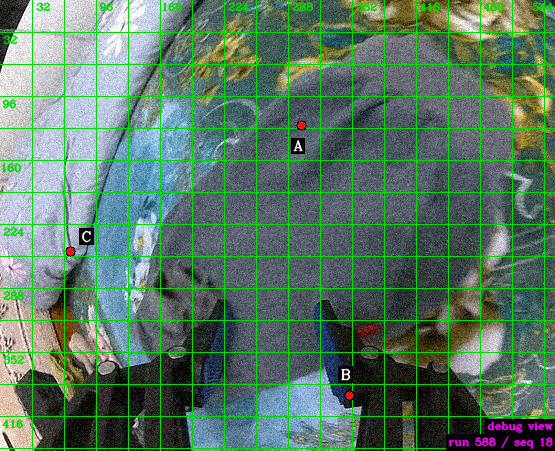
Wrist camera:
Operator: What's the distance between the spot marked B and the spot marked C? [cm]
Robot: Estimated: 81.2 cm.
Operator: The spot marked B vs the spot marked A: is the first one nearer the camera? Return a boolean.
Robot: True
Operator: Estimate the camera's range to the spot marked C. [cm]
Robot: Roughly 54.6 cm.
